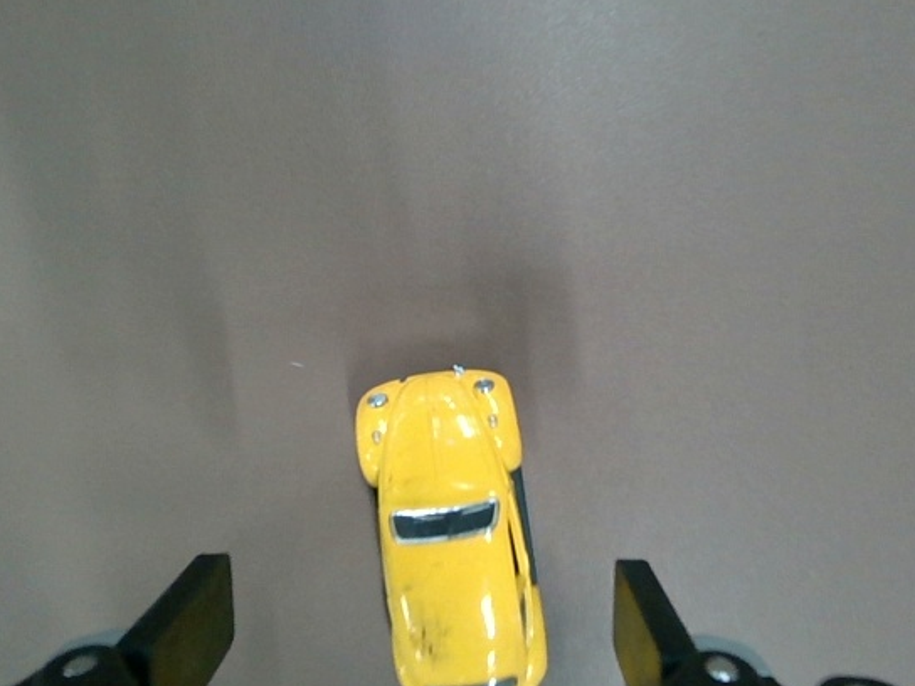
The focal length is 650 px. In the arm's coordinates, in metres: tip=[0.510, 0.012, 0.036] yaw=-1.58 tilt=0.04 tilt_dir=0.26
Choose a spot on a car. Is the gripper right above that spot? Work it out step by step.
Car: at (448, 564)
Spot straight below the gripper: (429, 565)
Offset right in the image ≈ 0.005 m
Offset up in the image ≈ 0.001 m
Image right, in the arm's axes = (cos(yaw), sin(yaw)) = (cos(-1.58), sin(-1.58)) = (-0.009, -1.000)
Image up, in the arm's axes = (-sin(yaw), cos(yaw)) = (1.000, -0.009)
Move = offset right × image right + offset up × image up = 0.005 × (-0.009, -1.000) + 0.001 × (1.000, -0.009) = (0.001, -0.005) m
Goal = tip + move = (0.510, 0.012) + (0.001, -0.005) = (0.511, 0.007) m
Distance to move = √(0.001² + (-0.005)²) = 0.005 m
Lined up (within 0.02 m)? 0.005 < 0.02, so yes
